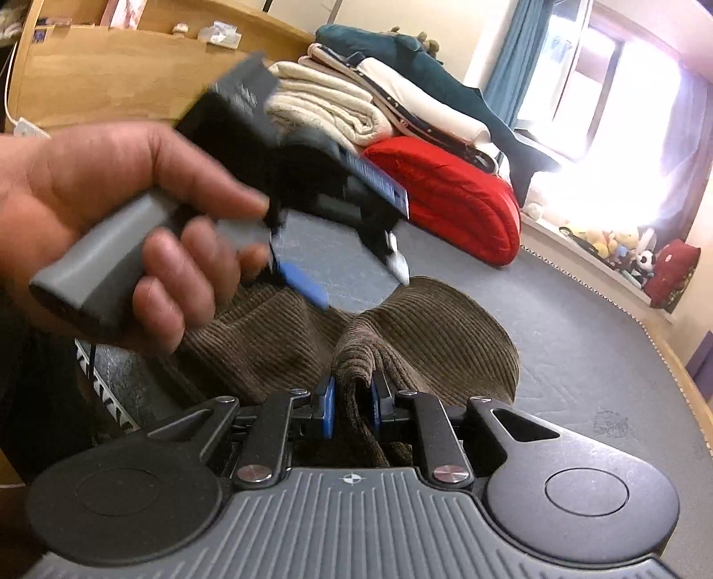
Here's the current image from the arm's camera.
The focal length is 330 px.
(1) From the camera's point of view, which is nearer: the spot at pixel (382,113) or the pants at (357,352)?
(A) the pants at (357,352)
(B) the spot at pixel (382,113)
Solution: A
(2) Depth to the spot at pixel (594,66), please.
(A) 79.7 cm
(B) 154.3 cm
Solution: B
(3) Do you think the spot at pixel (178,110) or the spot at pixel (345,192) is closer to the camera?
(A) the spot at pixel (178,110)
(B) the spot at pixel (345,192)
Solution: B
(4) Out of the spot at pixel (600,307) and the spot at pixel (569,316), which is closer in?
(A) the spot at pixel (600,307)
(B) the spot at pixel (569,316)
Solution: B
